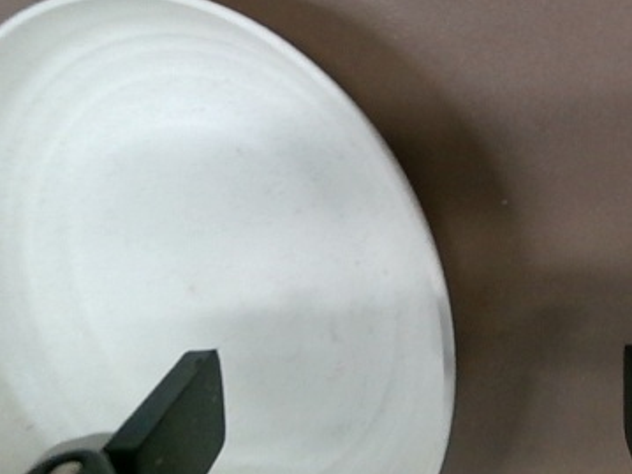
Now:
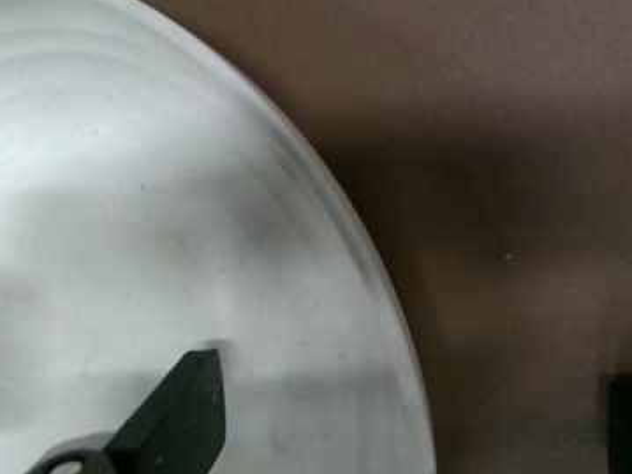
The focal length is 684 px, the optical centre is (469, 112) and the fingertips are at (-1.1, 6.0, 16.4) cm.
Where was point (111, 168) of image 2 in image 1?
[215, 136]
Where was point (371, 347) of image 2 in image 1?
[407, 264]
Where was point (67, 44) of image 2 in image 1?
[187, 45]
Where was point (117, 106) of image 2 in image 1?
[219, 90]
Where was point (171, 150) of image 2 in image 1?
[261, 123]
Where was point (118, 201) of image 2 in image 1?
[219, 160]
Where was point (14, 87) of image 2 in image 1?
[141, 74]
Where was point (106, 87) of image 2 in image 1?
[212, 76]
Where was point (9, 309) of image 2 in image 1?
[132, 239]
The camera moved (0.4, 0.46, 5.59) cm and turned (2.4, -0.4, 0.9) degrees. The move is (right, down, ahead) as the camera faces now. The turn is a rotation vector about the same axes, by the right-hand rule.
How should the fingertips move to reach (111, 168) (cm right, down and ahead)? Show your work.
In image 1: (215, 136)
Lens distortion: small
Corrected for the turn = (215, 136) rotated by (-2.4, 0.4, -0.9) degrees = (220, 169)
Disparity in x = 220 - 111 = 109 px
Pixels from centre = 220 - 469 = -249 px
Depth = (focal length × move right - pixels from centre × move ahead) / disparity = (684 × 0.4 - (-249) × 5.59) / 109 = (273.6 - (-1391.91)) / 109 = 1665.51 / 109 = 15.3 cm
Right of the camera = (x - centre x) × depth / focal length = (111 - 469) × 15.3 / 684 = -8.0 cm
Down from the camera = (y - centre y) × depth / focal length = (168 - 112) × 15.3 / 684 = 1.3 cm
From the fingertips = (right, down, depth) - fingertips = (-8.0, 1.3, 15.3) - (-1.1, 6.0, 16.4) = (-6.9, -4.7, -1.1) cm
Between the fingers? no
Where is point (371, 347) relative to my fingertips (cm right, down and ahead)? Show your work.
In image 1: (407, 264)
Lens distortion: small
Corrected for the turn = (407, 264) rotated by (-2.4, 0.4, -0.9) degrees = (414, 295)
Disparity in y = 295 - 347 = -52 px
Pixels from centre = 295 - 112 = 183 px
Depth = (focal length × move down - pixels from centre × move ahead) / disparity = (684 × 0.46 - 183 × 5.59) / (-52) = (314.64 - 1022.97) / (-52) = -708.33 / (-52) = 13.6 cm
Right of the camera = (x - centre x) × depth / focal length = (371 - 469) × 13.6 / 684 = -1.9 cm
Down from the camera = (y - centre y) × depth / focal length = (347 - 112) × 13.6 / 684 = 4.7 cm
From the fingertips = (right, down, depth) - fingertips = (-1.9, 4.7, 13.6) - (-1.1, 6.0, 16.4) = (-0.8, -1.3, -2.8) cm
Between the fingers? maybe
